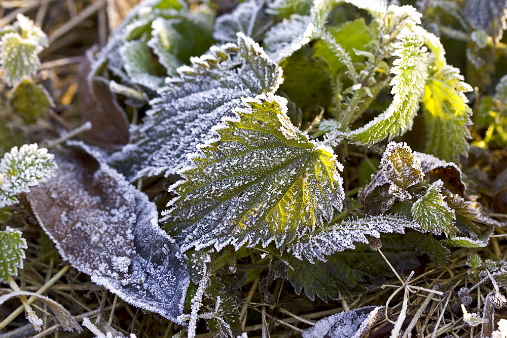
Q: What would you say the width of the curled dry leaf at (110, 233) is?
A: about 3.5 cm
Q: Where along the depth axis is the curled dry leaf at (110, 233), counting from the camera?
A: about 21.3 cm
